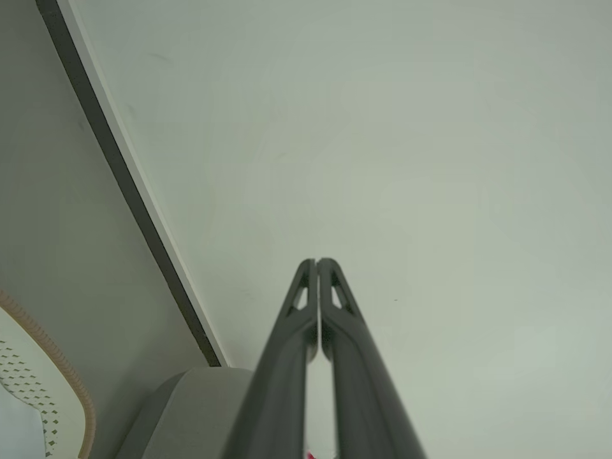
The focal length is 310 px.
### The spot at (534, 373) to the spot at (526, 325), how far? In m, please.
The distance separating the spot at (534, 373) and the spot at (526, 325) is roughly 0.214 metres.

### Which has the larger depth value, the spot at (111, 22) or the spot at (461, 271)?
Of the pair the spot at (111, 22) and the spot at (461, 271), the one farther out is the spot at (461, 271).

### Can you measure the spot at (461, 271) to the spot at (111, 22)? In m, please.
Taking depth into account, the spot at (461, 271) and the spot at (111, 22) are 0.884 metres apart.

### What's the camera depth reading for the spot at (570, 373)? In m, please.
The estimated depth of the spot at (570, 373) from the camera is 0.868 metres.

